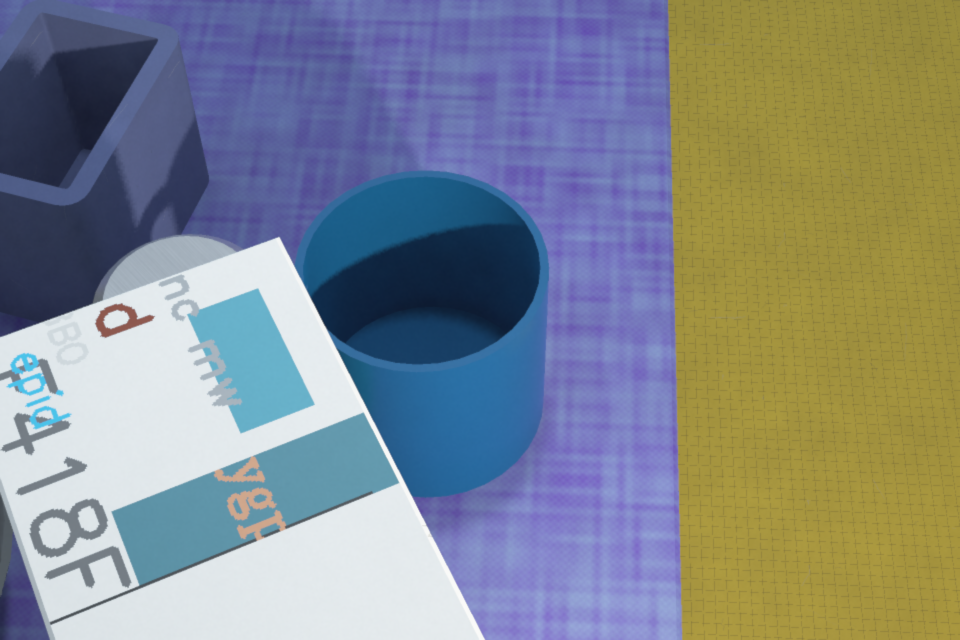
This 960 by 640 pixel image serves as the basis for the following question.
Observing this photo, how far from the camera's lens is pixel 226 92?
0.711 m

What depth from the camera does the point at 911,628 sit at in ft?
4.634

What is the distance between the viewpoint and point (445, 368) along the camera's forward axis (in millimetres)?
525

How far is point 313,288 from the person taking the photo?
57.3 cm

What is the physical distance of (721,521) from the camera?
1.476 metres

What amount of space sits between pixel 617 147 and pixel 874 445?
91.0cm

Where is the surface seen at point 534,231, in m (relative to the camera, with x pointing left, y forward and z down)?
(-0.019, 0.558, -0.031)

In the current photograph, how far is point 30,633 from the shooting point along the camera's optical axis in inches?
22.04

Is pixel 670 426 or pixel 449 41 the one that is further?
pixel 449 41

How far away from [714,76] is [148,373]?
1591 mm

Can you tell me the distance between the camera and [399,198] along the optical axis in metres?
0.581

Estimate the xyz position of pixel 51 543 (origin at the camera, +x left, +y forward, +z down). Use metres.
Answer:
(0.068, 0.255, 0.035)

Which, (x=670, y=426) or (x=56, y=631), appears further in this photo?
(x=670, y=426)

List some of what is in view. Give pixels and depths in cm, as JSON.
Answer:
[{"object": "mug", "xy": [432, 305], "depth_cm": 63.5}]

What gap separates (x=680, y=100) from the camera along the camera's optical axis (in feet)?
5.859

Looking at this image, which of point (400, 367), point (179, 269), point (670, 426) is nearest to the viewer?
point (179, 269)

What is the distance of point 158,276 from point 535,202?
22.7 cm

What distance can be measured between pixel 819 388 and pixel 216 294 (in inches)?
52.46
